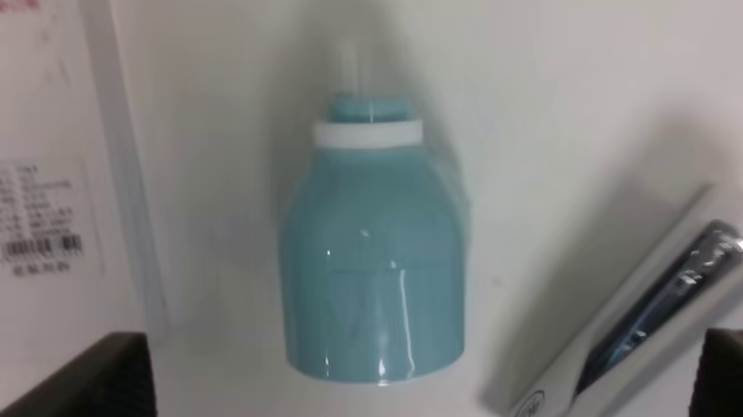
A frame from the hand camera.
<question>If we only count the gripper's forward direction, how far is the stapler at (659, 373) from the fingertips? Roughly is fine.</question>
<answer>103 mm</answer>
<question>Along the approach vector, what's the offset from the TCP to the pencil sharpener at (369, 273)? Roughly is fine.</question>
<answer>95 mm</answer>
<question>how far sideways is the pencil sharpener at (369, 273) from the tool tip
Roughly is fine.</question>
<answer>14 mm to the left</answer>
<question>Should the hand be moved left or right to match up with the stapler at (659, 373)?</question>
<answer>Right</answer>
